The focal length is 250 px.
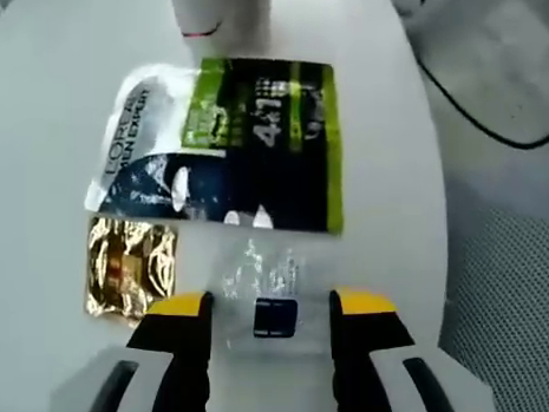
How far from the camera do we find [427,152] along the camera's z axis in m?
0.152

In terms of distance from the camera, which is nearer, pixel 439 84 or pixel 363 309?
pixel 363 309

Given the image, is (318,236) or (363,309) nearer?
(363,309)

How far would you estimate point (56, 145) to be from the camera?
137mm

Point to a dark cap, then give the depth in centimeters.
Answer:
(275, 319), 12.4 centimeters

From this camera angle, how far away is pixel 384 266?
0.440 ft

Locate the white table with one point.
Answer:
(13, 167)

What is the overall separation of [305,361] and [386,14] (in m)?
0.312

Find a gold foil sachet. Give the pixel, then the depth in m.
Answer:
[131,267], 0.125 m

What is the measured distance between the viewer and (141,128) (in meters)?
0.142

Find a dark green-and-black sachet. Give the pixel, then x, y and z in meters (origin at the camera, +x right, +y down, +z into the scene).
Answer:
(237, 143), at (-0.021, -0.036, 0.142)

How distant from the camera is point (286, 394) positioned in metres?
0.115

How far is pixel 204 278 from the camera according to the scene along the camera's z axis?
127 millimetres

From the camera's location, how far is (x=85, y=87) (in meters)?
0.149

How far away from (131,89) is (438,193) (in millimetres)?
233

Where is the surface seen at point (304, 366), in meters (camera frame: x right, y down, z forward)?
(0.018, 0.091, 0.120)

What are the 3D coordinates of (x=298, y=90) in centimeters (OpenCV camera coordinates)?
(1.6, -7.6, 15.3)

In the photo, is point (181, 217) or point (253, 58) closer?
point (181, 217)

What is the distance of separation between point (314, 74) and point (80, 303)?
22.3 cm

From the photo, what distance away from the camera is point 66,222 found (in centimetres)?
12.7
